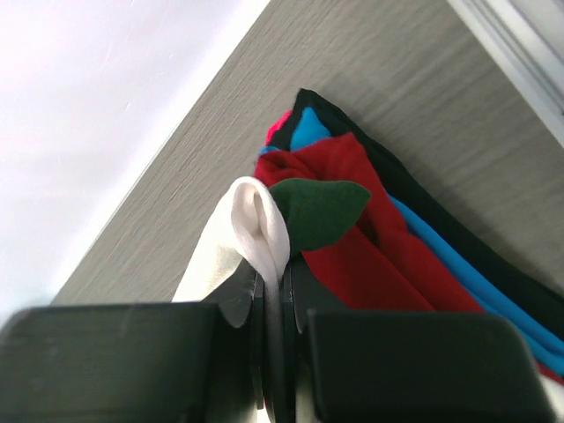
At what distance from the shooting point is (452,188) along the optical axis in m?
0.244

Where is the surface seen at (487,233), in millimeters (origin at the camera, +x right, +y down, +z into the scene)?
(140, 15, 234)

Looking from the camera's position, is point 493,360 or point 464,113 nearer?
point 493,360

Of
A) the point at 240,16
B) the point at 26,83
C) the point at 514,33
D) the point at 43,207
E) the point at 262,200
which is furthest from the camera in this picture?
the point at 43,207

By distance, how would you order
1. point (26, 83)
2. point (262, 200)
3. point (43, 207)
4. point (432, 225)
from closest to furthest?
1. point (262, 200)
2. point (432, 225)
3. point (26, 83)
4. point (43, 207)

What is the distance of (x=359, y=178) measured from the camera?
0.609ft

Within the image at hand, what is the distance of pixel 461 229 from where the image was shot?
0.191 m

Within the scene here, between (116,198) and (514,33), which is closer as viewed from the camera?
(514,33)

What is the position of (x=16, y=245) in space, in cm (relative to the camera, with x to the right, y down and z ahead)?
(-39.7, 5.1, 50.7)

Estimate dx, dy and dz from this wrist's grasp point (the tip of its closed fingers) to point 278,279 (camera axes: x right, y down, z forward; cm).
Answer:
(0.1, 0.3, -4.4)

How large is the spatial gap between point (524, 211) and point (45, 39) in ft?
1.202

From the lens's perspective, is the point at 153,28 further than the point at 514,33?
Yes

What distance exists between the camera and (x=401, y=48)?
25.1 centimetres

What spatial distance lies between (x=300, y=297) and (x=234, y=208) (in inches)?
1.76

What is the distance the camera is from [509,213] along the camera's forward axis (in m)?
0.225

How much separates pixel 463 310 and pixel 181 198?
0.345 m

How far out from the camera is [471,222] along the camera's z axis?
24.0 centimetres

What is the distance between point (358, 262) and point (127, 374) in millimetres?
156

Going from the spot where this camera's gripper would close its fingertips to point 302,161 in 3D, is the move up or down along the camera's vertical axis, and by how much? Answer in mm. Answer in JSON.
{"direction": "up", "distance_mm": 47}

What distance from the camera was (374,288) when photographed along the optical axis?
174 mm

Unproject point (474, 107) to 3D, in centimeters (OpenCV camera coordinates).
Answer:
(12.8, -6.9, 22.9)

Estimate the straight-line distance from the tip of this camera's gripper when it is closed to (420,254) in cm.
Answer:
8.0

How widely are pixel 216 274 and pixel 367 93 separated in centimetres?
20.7

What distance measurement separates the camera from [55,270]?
65.9 cm

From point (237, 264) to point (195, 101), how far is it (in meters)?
0.319

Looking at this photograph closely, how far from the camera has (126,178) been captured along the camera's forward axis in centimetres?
48.6

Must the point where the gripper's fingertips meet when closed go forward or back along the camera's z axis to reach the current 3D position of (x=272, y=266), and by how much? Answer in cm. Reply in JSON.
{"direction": "back", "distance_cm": 4.2}
